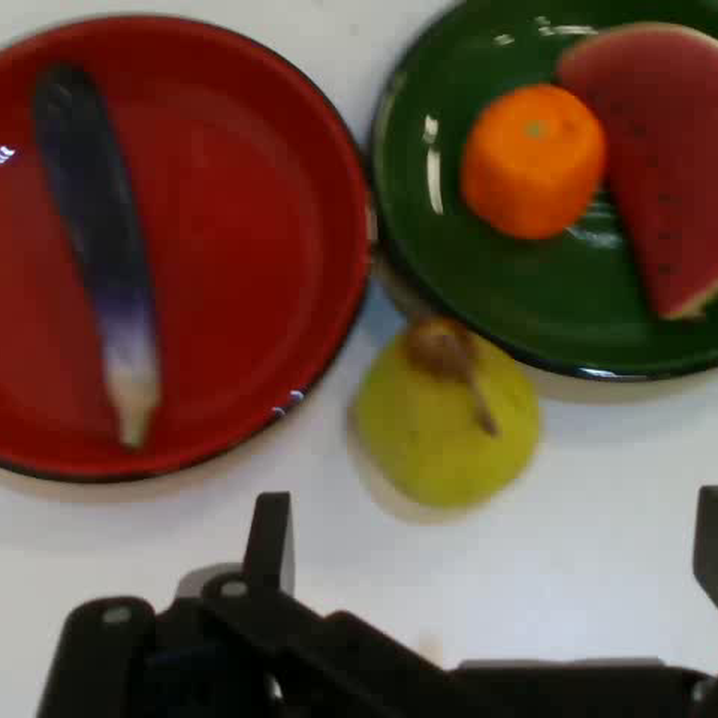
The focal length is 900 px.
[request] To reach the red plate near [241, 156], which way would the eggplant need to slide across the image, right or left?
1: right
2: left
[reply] 1
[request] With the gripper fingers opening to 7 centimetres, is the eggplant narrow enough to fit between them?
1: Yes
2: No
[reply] 1
